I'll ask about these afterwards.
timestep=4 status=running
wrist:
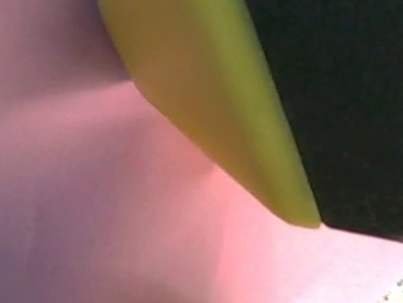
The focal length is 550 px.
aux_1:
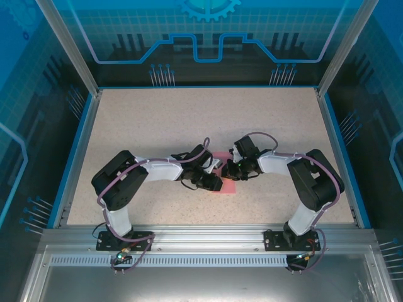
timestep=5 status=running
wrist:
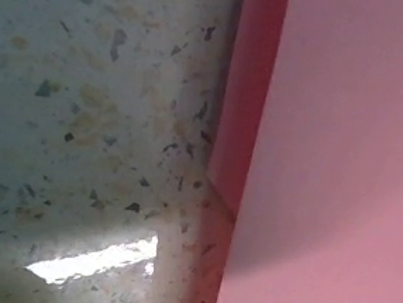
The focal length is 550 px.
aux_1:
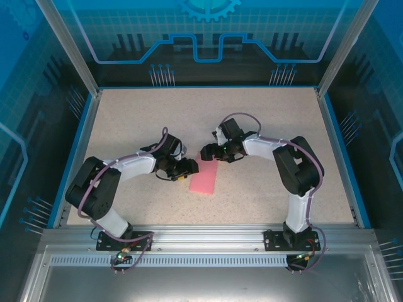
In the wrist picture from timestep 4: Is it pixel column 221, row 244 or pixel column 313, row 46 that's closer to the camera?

pixel column 313, row 46

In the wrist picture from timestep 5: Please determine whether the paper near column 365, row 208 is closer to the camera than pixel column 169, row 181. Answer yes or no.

No.

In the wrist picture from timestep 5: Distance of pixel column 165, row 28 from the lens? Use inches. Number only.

3.8

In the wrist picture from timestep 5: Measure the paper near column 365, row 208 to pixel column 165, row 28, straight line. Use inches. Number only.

2.7

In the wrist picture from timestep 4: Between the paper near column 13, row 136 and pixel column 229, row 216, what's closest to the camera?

paper near column 13, row 136

